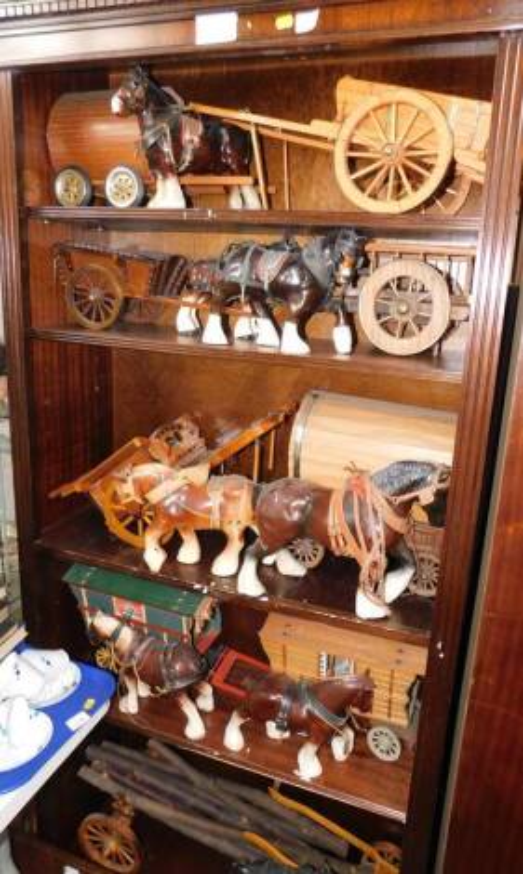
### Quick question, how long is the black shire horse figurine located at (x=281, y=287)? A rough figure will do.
About 0.3m.

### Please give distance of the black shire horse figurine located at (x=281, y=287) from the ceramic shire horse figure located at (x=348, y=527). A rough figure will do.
About 0.4m.

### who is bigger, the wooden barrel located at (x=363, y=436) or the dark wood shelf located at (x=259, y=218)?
The dark wood shelf.

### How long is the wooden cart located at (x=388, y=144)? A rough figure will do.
About 0.5m.

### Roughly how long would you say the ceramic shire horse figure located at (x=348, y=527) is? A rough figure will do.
About 0.3m.

